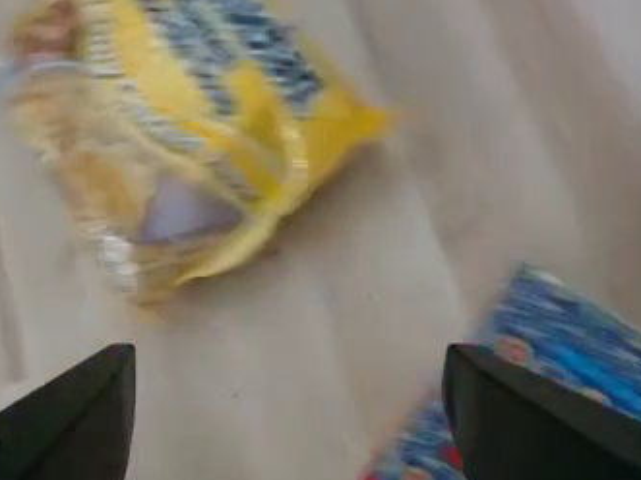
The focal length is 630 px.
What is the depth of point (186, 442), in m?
0.242
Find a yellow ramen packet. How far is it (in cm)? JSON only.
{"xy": [183, 90], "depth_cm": 22.3}
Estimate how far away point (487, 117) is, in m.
0.223
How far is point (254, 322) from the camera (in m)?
0.240
